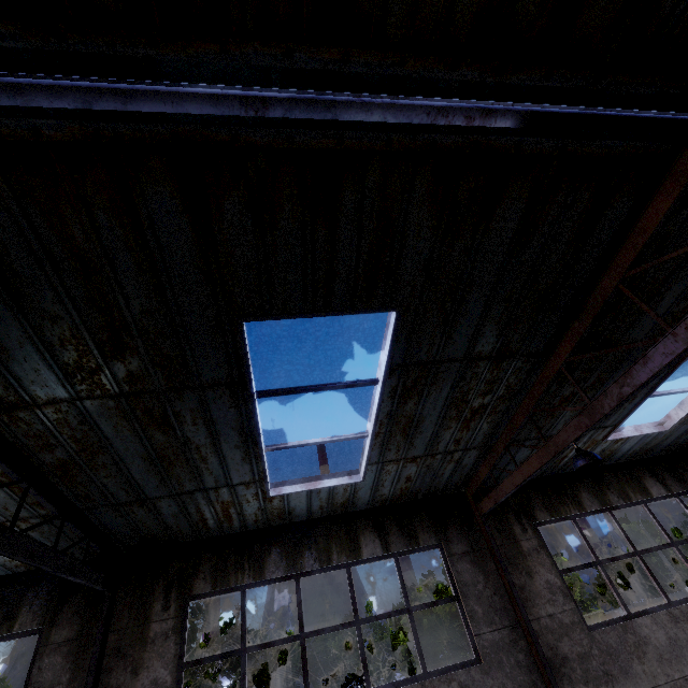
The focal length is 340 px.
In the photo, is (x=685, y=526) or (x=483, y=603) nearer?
(x=483, y=603)

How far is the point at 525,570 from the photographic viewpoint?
7.71m

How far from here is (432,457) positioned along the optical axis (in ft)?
23.7

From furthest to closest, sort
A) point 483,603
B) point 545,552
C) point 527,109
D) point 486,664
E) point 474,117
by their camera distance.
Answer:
point 545,552
point 483,603
point 486,664
point 527,109
point 474,117

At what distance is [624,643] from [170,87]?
37.6 feet

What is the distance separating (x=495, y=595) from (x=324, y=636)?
18123 mm

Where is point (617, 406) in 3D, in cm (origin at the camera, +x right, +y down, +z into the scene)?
(371, 85, 466)

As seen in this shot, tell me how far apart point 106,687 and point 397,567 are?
562cm

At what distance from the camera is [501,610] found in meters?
7.18

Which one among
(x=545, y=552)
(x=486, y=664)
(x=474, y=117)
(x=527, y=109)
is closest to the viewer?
(x=474, y=117)

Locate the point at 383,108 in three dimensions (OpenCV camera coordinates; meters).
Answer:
(0.30, -1.80, 2.63)

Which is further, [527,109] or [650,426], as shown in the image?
[650,426]

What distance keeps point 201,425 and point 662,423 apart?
1096 cm

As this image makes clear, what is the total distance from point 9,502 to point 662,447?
14798 mm

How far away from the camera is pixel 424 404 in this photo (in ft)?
19.2

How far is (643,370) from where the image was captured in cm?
426

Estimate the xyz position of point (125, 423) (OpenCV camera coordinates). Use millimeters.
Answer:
(-2988, 1079, 4699)

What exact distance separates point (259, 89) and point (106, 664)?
9.15m

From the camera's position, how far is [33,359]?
12.3 feet

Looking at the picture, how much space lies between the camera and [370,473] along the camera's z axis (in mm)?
7137

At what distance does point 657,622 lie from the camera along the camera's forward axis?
7.27m

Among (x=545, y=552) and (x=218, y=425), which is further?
(x=545, y=552)

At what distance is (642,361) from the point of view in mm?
4266
